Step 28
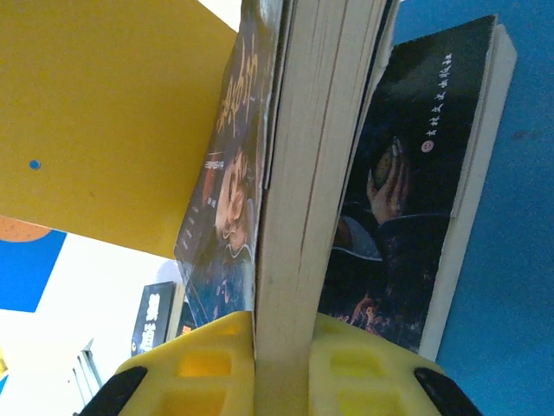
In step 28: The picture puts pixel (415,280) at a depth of 12.7 centimeters.
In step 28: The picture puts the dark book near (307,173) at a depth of 6.1 centimeters.
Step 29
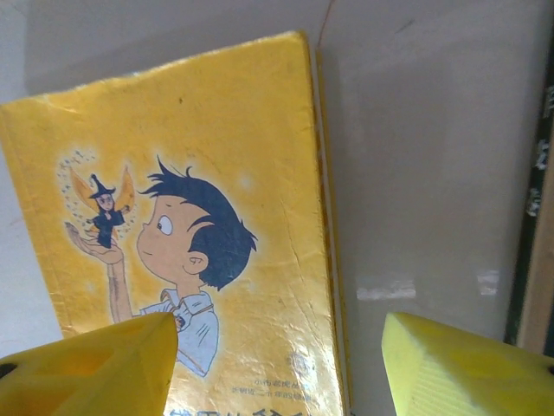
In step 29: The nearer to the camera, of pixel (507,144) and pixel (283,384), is pixel (507,144).
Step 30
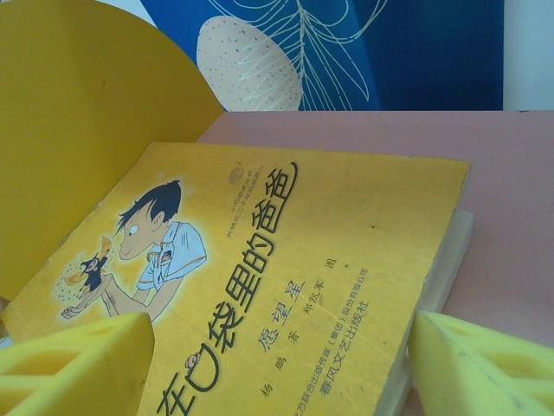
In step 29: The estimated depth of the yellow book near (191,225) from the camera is 11.9 centimeters.
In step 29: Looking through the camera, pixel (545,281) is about 9.7 centimeters away.
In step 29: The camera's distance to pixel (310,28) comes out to 10.8 centimeters.
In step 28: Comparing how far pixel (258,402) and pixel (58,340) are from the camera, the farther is pixel (58,340).
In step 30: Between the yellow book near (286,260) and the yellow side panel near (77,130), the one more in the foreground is the yellow book.
